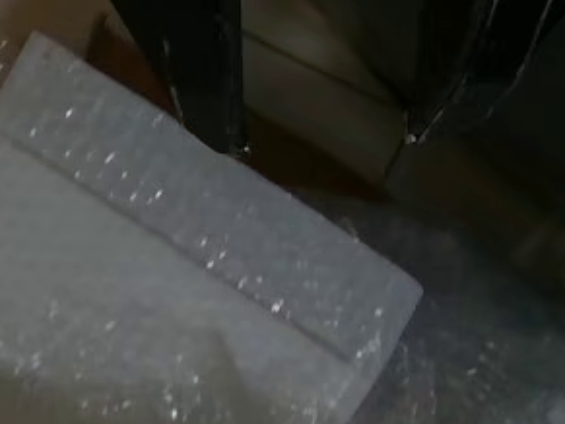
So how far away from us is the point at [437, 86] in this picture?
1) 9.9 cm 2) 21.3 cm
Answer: 1)
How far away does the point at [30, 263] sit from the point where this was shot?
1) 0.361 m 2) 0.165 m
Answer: 1)
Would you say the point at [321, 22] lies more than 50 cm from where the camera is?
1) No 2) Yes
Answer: 2)
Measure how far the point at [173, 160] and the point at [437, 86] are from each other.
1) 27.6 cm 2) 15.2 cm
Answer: 1)
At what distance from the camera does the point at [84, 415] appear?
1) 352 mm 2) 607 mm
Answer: 1)
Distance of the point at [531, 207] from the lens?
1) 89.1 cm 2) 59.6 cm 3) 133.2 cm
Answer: 1)
